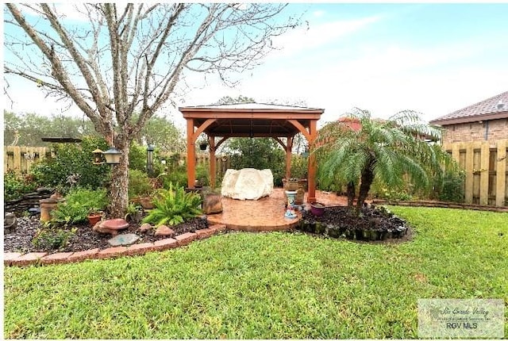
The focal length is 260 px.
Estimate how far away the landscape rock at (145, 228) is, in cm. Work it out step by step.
Endpoints: (137, 231), (152, 225)
Actual size ≈ 26.5 cm
Size in the image = √((152 - 137)² + (231 - 225)²) = 16 px
Distance = focal length · actual size / size in the image = 260 · 26.5 / 16 = 430.6 cm
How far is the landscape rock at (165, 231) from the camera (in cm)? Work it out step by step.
Endpoints: (154, 231), (174, 232)
Actual size ≈ 32.3 cm
Size in the image = √((174 - 154)² + (232 - 231)²) = 20 px
Distance = focal length · actual size / size in the image = 260 · 32.3 / 20 = 419.9 cm
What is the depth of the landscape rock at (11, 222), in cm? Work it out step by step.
Endpoints: (10, 212), (10, 230)
Actual size ≈ 32.0 cm
Size in the image = 230 - 212 = 18 px
Distance = focal length · actual size / size in the image = 260 · 32.0 / 18 = 462.2 cm
